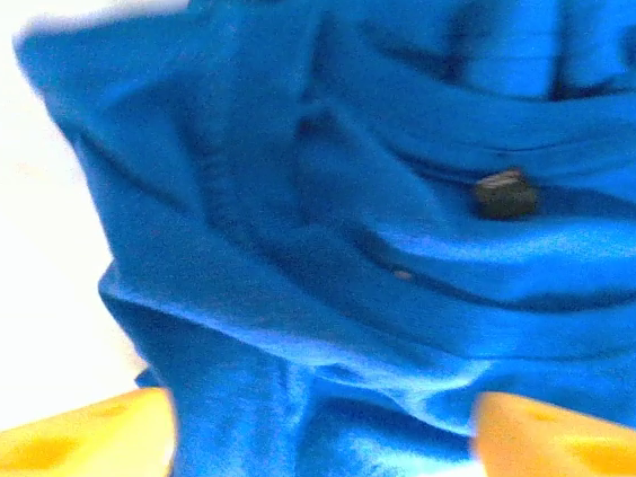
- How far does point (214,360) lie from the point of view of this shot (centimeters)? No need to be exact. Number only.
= 12
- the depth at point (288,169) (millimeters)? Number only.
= 124
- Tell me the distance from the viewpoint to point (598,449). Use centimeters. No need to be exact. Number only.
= 7
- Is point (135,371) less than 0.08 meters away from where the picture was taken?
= no
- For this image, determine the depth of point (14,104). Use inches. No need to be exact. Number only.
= 5
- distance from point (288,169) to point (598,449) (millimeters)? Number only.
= 93
